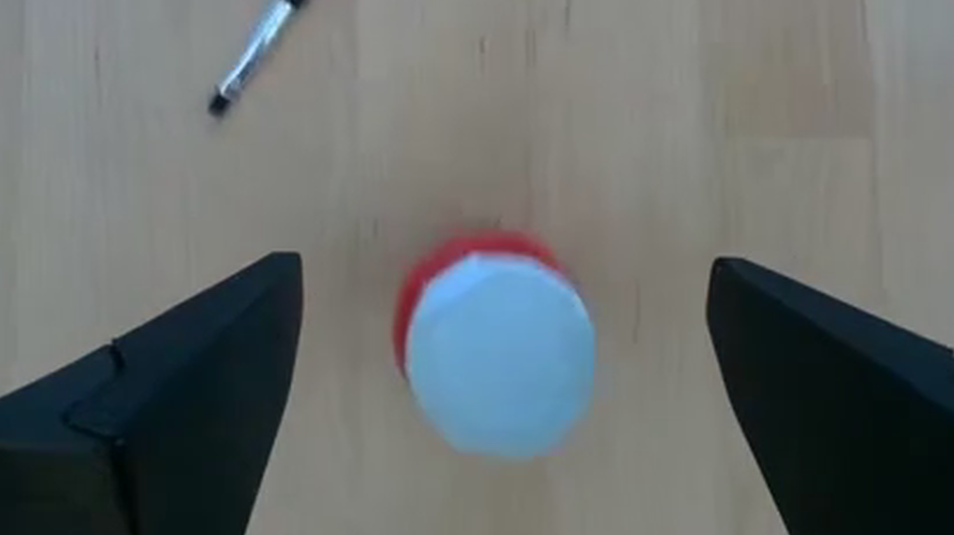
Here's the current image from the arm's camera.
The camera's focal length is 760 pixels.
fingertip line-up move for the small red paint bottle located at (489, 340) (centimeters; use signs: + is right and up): [-0.2, -0.4]
